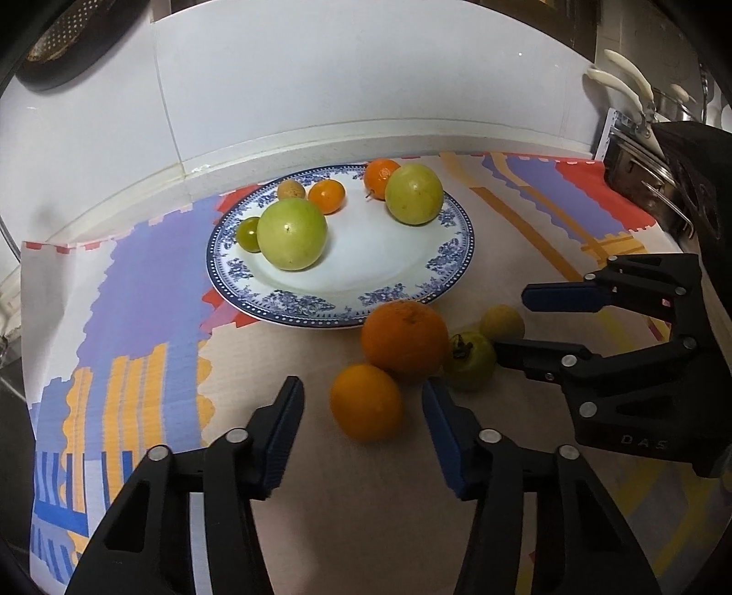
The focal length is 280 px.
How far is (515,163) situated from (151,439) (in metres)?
0.509

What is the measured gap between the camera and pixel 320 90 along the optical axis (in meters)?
0.233

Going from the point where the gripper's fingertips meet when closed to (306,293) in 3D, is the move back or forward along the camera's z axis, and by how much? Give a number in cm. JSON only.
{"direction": "forward", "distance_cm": 4.6}

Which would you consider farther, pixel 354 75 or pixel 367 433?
pixel 354 75

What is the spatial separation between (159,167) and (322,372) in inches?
11.83

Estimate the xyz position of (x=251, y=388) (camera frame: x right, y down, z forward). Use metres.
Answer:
(-0.061, 0.043, 0.143)

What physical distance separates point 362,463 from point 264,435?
6.1 cm

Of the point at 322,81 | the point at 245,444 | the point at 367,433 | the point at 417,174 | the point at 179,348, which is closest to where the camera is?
the point at 245,444

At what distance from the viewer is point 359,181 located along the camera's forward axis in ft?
0.904

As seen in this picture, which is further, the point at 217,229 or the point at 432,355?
the point at 217,229

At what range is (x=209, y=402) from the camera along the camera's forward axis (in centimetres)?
13.6

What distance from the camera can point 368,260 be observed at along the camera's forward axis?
0.202m

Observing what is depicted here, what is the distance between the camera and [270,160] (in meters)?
0.267

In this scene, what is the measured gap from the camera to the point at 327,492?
10.9cm

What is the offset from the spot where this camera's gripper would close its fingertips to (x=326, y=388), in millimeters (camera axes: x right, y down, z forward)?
(-19, 6, 13)

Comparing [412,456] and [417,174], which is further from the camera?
[417,174]

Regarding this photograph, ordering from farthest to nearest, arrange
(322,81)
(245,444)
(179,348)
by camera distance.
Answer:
(322,81), (179,348), (245,444)

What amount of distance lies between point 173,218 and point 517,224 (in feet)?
1.220

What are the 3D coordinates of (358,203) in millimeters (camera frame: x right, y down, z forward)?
(-4, -102, 253)

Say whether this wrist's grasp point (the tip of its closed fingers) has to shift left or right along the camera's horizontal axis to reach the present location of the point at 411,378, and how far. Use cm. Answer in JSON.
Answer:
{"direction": "right", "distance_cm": 2.6}

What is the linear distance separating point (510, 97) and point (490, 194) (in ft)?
0.628

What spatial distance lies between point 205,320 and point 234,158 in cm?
20.2

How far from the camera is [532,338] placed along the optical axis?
159mm

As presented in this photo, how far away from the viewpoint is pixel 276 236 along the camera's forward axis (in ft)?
0.551

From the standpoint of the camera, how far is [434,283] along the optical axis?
174 mm

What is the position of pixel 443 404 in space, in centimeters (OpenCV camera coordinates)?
(2.8, 3.3, 9.2)

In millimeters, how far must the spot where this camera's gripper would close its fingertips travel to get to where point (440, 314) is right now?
72
